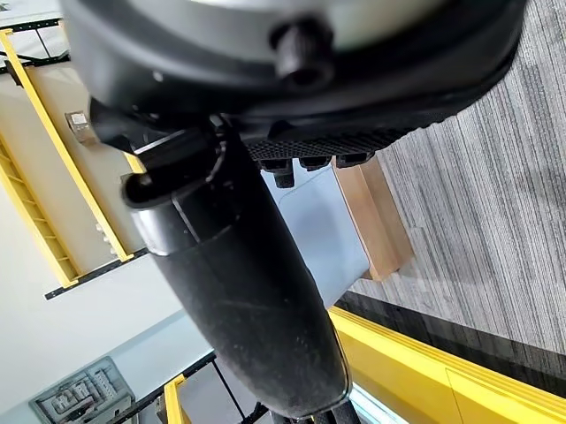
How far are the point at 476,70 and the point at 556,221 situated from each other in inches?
28.42

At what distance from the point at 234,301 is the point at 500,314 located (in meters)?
0.97

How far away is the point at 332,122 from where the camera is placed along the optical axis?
0.200 feet

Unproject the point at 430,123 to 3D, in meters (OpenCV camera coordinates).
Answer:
(0.037, -0.025, 0.066)

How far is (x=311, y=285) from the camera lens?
73 mm

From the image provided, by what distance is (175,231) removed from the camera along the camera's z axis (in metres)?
0.06

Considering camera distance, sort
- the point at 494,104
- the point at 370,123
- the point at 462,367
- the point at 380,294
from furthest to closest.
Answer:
the point at 380,294
the point at 462,367
the point at 494,104
the point at 370,123

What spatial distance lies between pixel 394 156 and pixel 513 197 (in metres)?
0.30

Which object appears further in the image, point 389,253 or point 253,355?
point 389,253

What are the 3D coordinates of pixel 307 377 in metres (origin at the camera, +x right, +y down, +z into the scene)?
(0.007, 0.044, 0.075)

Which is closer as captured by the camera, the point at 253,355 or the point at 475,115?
the point at 253,355

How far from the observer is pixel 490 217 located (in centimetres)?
65.6

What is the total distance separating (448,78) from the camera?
52 millimetres

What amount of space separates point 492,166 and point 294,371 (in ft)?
2.37

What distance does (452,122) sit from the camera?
2.033 ft

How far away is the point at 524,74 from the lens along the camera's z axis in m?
0.48

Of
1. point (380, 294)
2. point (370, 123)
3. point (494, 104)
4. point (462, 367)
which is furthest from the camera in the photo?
point (380, 294)

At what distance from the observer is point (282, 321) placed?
0.217 ft

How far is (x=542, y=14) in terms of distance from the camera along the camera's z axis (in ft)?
1.37

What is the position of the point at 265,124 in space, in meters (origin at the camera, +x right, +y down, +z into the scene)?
(-0.004, -0.023, 0.062)

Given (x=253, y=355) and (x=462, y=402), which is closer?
(x=253, y=355)

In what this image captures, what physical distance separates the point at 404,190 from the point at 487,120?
0.953ft
